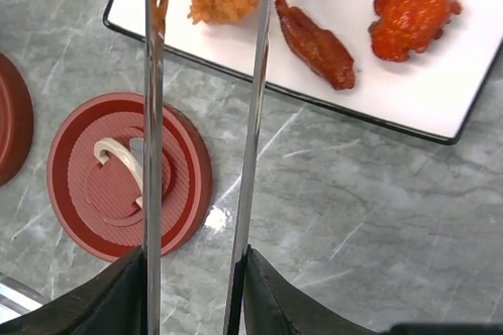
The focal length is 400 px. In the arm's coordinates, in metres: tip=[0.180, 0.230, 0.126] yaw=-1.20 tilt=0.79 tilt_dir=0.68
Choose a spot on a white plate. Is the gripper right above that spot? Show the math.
White plate: pixel (423, 96)
Where the gripper would land: (254, 212)
Offset right in the picture ≈ 0.092 m
Offset up in the picture ≈ 0.068 m
Picture right, in the arm's axes = (cos(yaw), sin(yaw)) = (cos(-1.20), sin(-1.20)) = (0.362, -0.932)
Picture up, in the arm's axes = (-sin(yaw), cos(yaw)) = (0.932, 0.362)
Move = offset right × picture right + offset up × picture up = 0.092 × (0.362, -0.932) + 0.068 × (0.932, 0.362) = (0.097, -0.061) m
Target = tip + move = (0.180, 0.230) + (0.097, -0.061) = (0.277, 0.169) m
Length of the move = √(0.097² + (-0.061)²) = 0.115 m
Lined up (within 0.02 m)? 0.115 ≥ 0.02, so no
